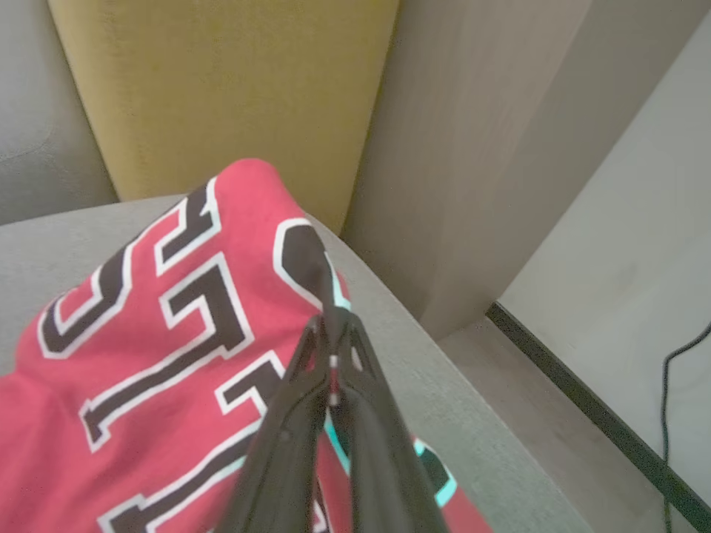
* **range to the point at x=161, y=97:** 331 millimeters
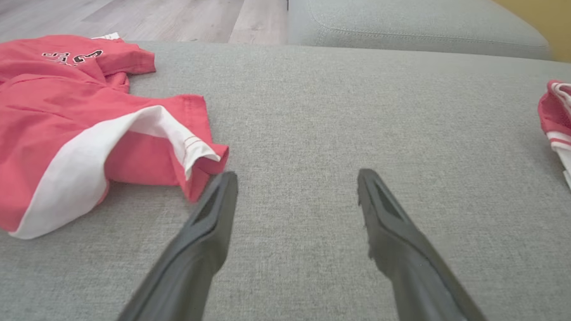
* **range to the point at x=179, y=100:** 263 millimeters
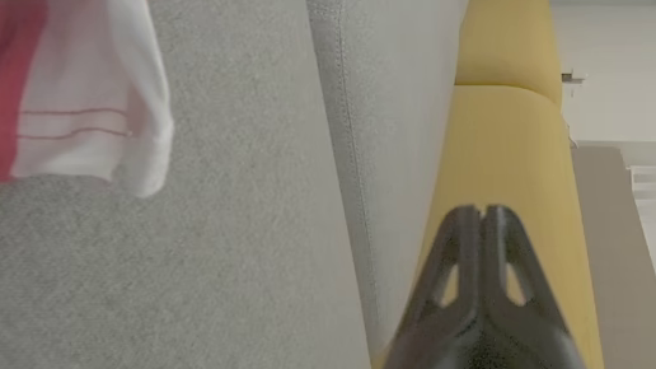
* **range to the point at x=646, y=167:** 2004 millimeters
